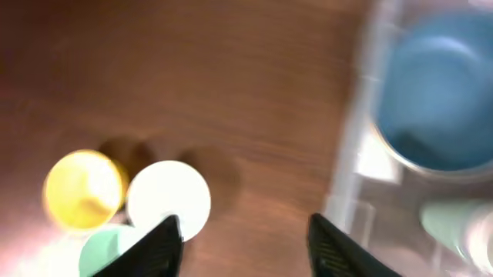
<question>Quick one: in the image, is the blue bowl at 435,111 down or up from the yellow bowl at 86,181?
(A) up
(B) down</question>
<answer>(A) up</answer>
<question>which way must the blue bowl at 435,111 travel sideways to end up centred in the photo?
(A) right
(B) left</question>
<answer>(B) left</answer>
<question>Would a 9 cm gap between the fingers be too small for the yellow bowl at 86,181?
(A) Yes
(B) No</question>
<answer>(A) Yes</answer>
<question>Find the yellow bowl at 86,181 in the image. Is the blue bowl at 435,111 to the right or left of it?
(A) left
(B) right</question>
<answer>(B) right</answer>
